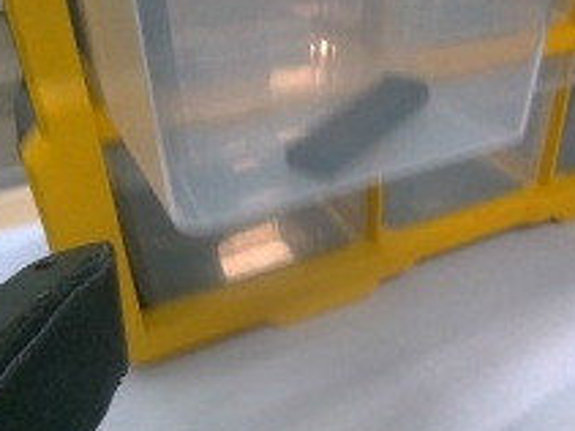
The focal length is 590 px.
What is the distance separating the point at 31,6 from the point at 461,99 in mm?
132

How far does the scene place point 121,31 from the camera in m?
0.15

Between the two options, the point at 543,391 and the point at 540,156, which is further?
the point at 540,156

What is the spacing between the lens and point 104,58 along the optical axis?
7.16 inches

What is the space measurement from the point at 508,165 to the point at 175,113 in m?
0.23

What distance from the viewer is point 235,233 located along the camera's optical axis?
0.27m

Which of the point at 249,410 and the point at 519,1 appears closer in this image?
the point at 519,1

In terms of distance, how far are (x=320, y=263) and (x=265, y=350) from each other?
50mm

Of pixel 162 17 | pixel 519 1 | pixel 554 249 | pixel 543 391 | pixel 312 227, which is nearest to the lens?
pixel 162 17

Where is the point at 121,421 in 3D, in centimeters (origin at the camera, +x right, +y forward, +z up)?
(-6.7, 24.5, -8.4)

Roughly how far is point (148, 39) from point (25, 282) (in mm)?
79

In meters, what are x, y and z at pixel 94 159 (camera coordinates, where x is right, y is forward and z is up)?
(-0.067, 0.213, 0.019)

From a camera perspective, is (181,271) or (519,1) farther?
(181,271)

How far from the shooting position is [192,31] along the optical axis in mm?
146

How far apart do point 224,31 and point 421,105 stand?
0.198 ft

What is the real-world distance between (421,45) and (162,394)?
0.18m

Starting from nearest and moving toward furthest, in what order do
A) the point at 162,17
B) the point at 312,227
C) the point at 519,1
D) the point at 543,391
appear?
the point at 162,17, the point at 519,1, the point at 543,391, the point at 312,227

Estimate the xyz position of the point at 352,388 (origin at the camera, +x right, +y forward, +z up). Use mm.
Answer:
(29, 253, -75)

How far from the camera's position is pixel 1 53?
127.0cm

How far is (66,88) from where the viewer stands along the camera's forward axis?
19.9cm

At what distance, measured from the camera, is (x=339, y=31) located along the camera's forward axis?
15.8 centimetres

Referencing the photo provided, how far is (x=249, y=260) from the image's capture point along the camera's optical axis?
280 mm

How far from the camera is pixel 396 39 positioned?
0.534ft
